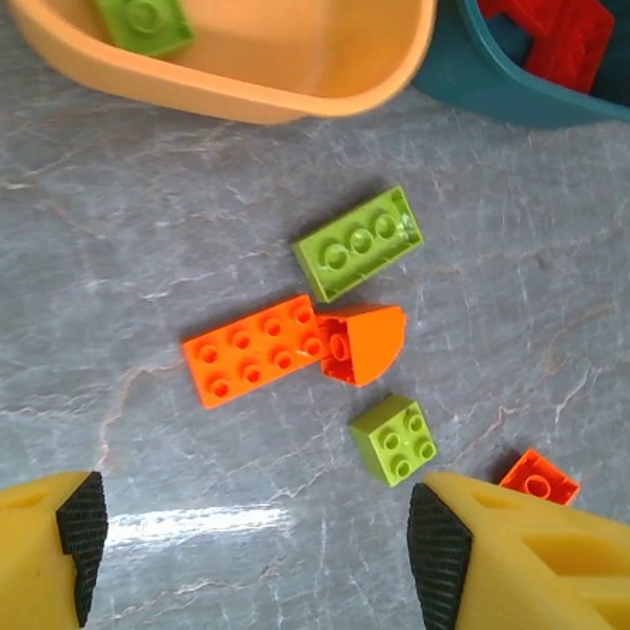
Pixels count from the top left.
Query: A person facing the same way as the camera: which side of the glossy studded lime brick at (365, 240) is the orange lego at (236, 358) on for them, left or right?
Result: left
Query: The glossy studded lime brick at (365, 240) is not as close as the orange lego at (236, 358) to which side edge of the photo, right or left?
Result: left
